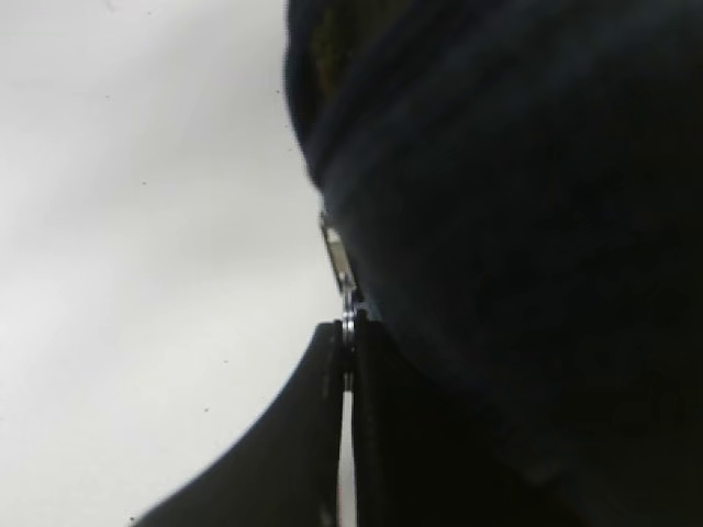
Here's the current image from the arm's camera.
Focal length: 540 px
What is the depth value of the point at (93, 336)? (Unit: inches) Return JSON.
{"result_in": 7.5}
Taking depth into account, what's the distance between the point at (118, 201) and the point at (237, 332)? (Unit: inches) Return JSON.
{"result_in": 2.9}
what depth is the point at (266, 200) at
(Unit: inches) Return JSON.
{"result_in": 8.3}
need distance the point at (49, 371) to the point at (151, 201)
(Unit: inches) Return JSON.
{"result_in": 2.8}
The point at (49, 371) — depth? (Unit: inches) Return JSON.
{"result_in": 7.3}
what is distance between the point at (266, 200) and the point at (93, 336)
(Unit: inches) Return JSON.
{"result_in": 3.1}
Please report the distance between the lens and the point at (14, 108). (Unit: inches) Return JSON.
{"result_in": 9.3}
From the camera, how far is the point at (151, 201)? (Unit: inches) Return JSON.
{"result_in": 8.4}
